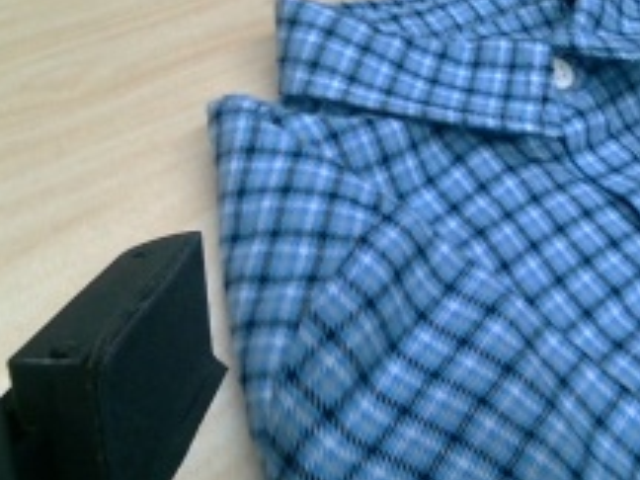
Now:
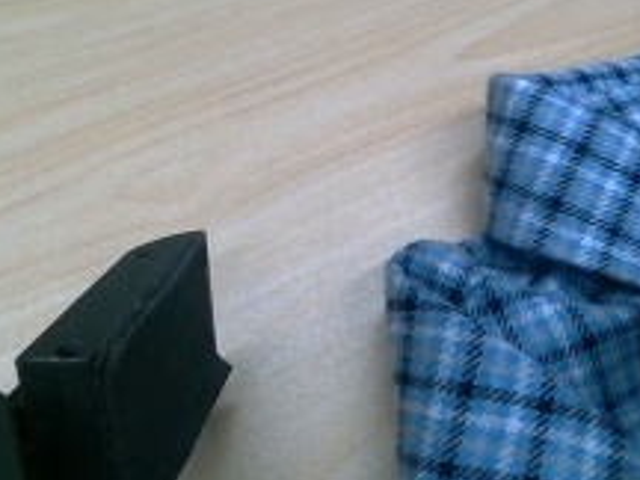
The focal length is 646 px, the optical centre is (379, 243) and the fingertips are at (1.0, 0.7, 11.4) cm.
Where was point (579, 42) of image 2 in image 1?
out of view
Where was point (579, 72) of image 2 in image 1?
[343, 3]
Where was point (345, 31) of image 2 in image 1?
out of view
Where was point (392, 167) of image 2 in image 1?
[220, 66]
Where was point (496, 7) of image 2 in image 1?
out of view
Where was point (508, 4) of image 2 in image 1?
out of view
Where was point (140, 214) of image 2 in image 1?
[39, 98]
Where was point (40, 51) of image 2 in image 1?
out of view
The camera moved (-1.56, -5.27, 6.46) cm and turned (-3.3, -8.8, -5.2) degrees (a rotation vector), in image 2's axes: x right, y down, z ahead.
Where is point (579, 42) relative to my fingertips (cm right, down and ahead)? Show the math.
Same point in image 1: out of view, so can't triangulate
Depth by eye: about 16.3 cm
Right of the camera = (x - centre x) * depth / focal length = (579 - 379) * 16.3 / 646 = 5.0 cm
Down from the camera = (y - centre y) * depth / focal length = (42 - 243) * 16.3 / 646 = -5.1 cm
From the fingertips = (right, down, depth) - fingertips = (5.0, -5.1, 16.3) - (1.0, 0.7, 11.4) = (4.0, -5.8, 4.9) cm
Between the fingers? no
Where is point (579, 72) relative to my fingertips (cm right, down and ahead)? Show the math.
Same point in image 1: (343, 3)
Lens distortion: small
With the camera's turn undone = (343, 3) rotated by (3.3, 8.8, 5.2) degrees = (467, -40)
Shift in x = 467 - 579 = -112 px
Pixels from centre = 467 - 379 = 88 px
Depth = (focal length * move right - pixels from centre * move ahead) / shift = (646 * (-1.56) - 88 * 6.46) / (-112) = (-1007.76 - 568.48) / (-112) = -1576.24 / (-112) = 14.1 cm
Right of the camera = (x - centre x) * depth / focal length = (579 - 379) * 14.1 / 646 = 4.4 cm
Down from the camera = (y - centre y) * depth / focal length = (72 - 243) * 14.1 / 646 = -3.7 cm
From the fingertips = (right, down, depth) - fingertips = (4.4, -3.7, 14.1) - (1.0, 0.7, 11.4) = (3.4, -4.4, 2.7) cm
Between the fingers? no
